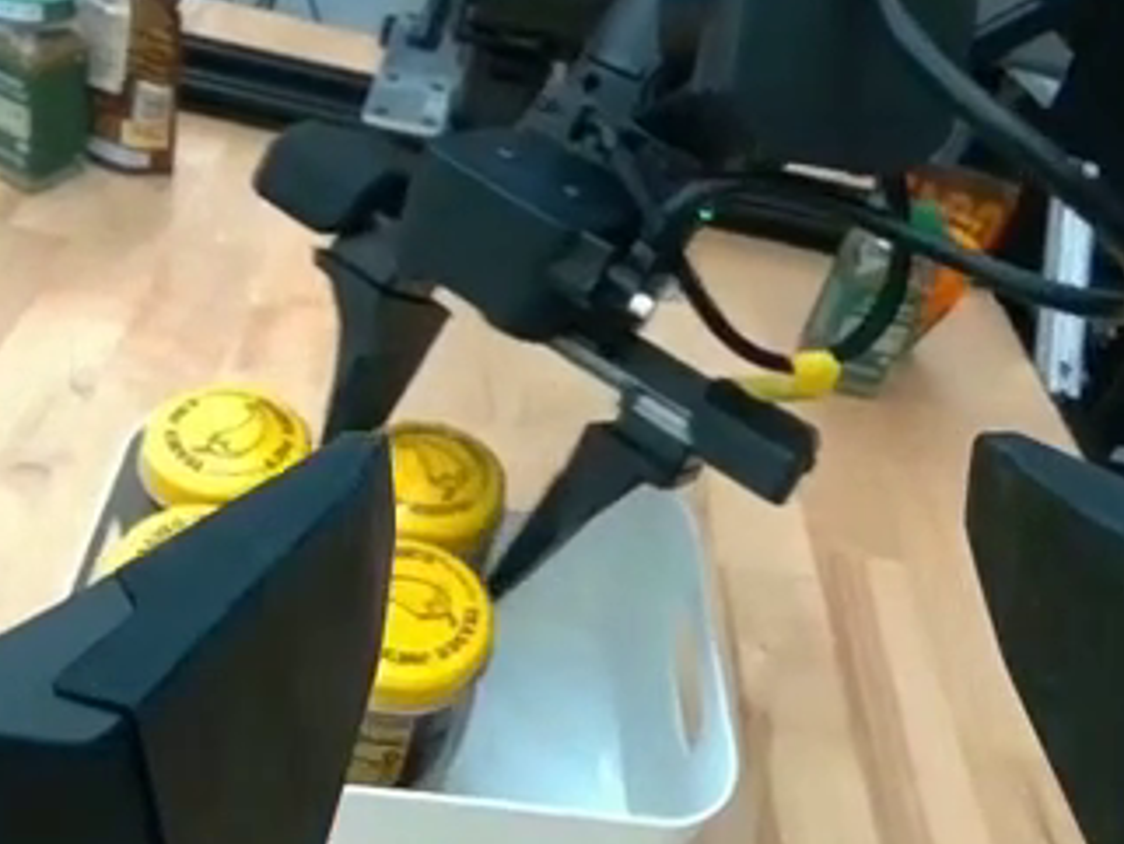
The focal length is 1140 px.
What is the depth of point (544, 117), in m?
0.32
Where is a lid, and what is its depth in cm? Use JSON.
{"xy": [435, 653], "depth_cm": 29.1}
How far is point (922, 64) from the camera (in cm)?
24.3
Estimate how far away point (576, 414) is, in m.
0.56
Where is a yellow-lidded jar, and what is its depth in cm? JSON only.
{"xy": [449, 485], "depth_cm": 33.9}
